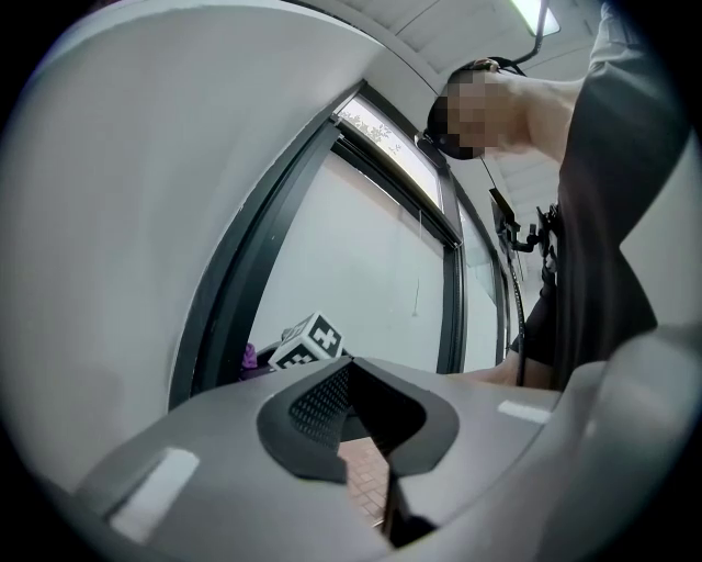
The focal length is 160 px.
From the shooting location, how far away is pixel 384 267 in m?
0.58

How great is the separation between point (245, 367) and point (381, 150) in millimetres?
739

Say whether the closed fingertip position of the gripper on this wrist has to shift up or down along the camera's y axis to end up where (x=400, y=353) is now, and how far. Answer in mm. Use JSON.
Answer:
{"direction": "down", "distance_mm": 219}

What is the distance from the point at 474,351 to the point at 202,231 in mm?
1788

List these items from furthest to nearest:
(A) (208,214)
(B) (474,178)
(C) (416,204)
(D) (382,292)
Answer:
(B) (474,178)
(C) (416,204)
(D) (382,292)
(A) (208,214)

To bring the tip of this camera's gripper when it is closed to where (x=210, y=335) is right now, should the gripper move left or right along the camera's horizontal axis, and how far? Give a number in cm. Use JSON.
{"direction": "left", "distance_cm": 24.0}

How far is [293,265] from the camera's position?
1.261 feet

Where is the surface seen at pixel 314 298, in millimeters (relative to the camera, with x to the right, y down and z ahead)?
(-93, 44, 405)

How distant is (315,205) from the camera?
0.45 metres

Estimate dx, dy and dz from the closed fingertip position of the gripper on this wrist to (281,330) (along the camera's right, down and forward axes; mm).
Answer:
(-163, 58, 232)

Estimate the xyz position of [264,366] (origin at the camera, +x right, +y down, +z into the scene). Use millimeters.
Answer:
(-154, 152, 256)

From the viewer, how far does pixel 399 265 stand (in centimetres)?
63.6

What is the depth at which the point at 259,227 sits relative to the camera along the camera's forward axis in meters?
0.29

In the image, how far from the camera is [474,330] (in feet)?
4.05

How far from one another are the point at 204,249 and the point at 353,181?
1.715 feet

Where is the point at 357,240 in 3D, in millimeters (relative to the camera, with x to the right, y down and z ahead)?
(17, -127, 520)

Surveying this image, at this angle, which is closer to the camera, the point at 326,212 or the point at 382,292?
the point at 326,212

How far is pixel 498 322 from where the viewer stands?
2.17 m

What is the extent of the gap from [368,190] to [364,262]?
0.30 m

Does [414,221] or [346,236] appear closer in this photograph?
[346,236]

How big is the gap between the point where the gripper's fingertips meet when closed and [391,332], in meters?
0.48

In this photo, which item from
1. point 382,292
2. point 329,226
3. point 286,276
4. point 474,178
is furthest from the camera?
point 474,178

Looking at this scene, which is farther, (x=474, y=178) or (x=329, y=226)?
(x=474, y=178)

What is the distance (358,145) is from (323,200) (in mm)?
255

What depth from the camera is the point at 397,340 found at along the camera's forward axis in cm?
56.7

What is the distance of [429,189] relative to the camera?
1.20 metres

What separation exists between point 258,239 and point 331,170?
38.1cm
